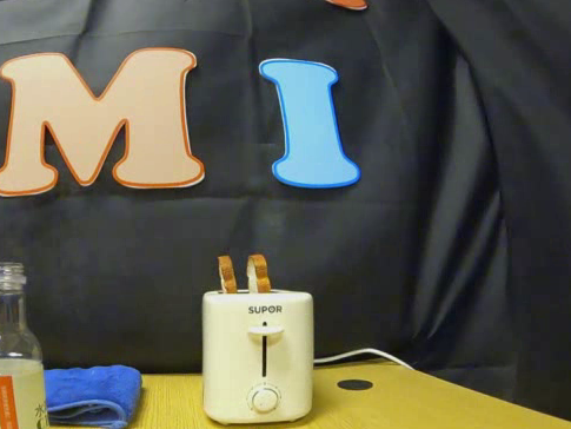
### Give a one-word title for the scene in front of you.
Breakfast

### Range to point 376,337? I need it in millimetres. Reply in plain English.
651mm.

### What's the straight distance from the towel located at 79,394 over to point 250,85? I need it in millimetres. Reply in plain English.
About 623mm apart.

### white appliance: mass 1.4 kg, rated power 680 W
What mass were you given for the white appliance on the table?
1.4 kg

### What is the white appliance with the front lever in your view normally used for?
It is used for browning slices of bread.

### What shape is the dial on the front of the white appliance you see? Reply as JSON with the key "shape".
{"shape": "round"}

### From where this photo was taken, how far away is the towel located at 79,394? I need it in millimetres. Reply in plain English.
328mm from the camera.

